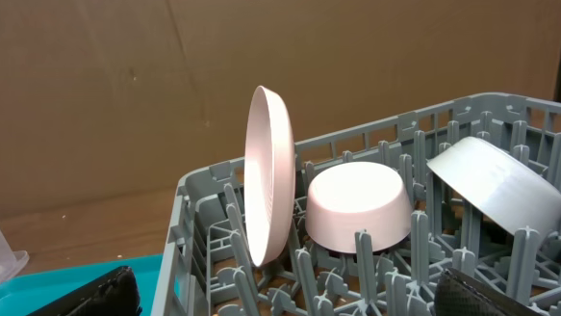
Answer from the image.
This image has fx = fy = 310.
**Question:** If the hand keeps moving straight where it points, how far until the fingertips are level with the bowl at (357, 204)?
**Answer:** 18.4 cm

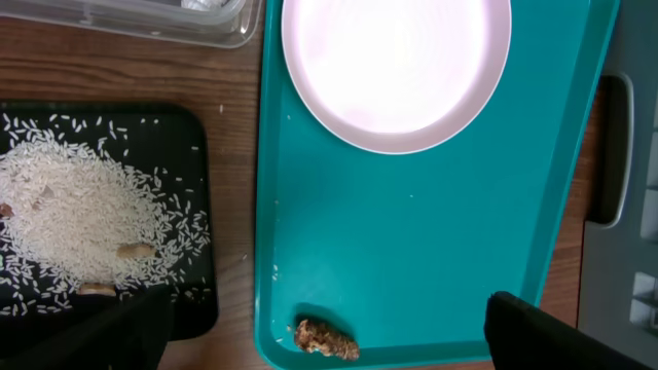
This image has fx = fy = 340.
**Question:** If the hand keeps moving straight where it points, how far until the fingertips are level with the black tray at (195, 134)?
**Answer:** 18.4 cm

